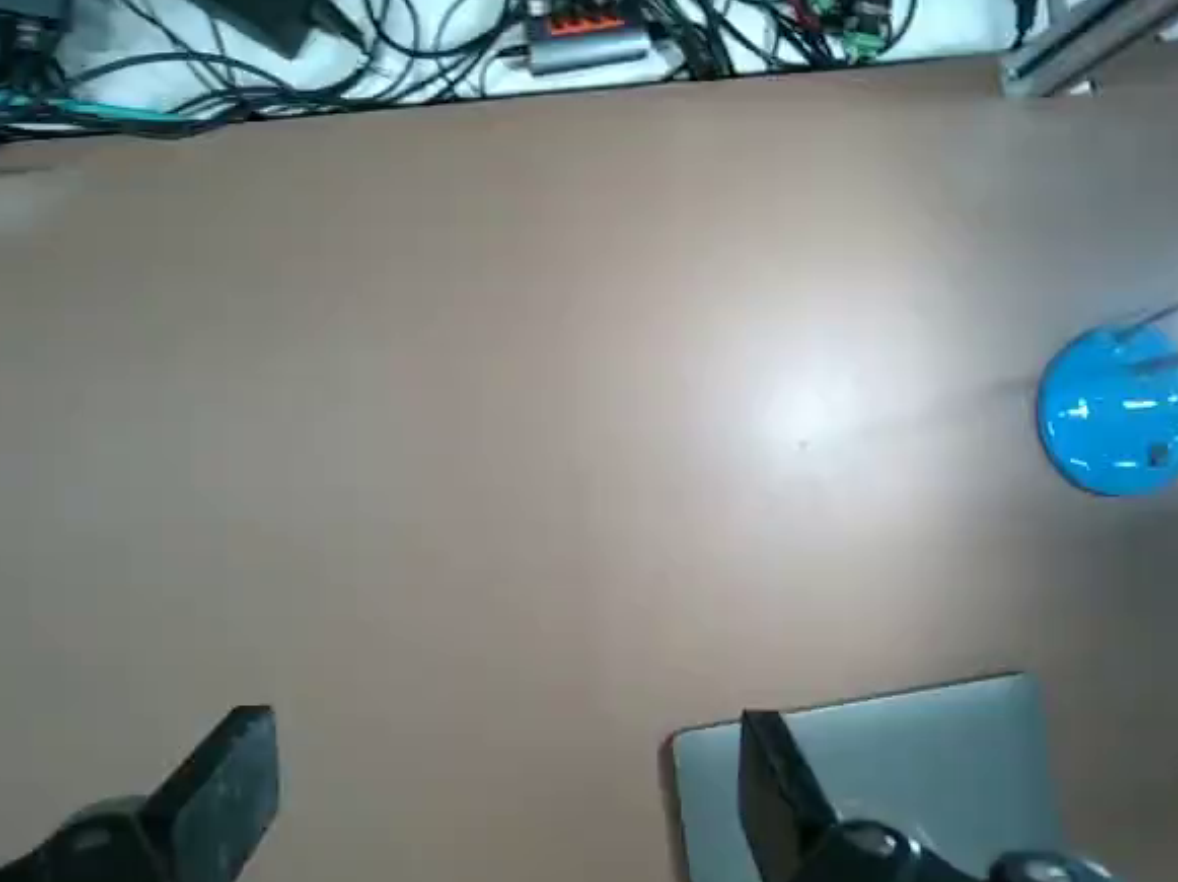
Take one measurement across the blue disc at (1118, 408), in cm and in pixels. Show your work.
Physical span: about 13.5 cm
Endpoints: (1118, 329), (1118, 495)
Apparent span = 495 - 329 = 166 px
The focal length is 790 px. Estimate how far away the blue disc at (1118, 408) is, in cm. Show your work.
Depth = focal length * physical span / apparent span = 790 * 13.5 / 166 = 64.2 cm
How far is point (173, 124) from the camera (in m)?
0.59
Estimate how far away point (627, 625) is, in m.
0.62
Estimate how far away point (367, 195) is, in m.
0.61
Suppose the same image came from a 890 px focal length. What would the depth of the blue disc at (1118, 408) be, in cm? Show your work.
Depth = focal length * physical span / apparent span = 890 * 13.5 / 166 = 72.4 cm
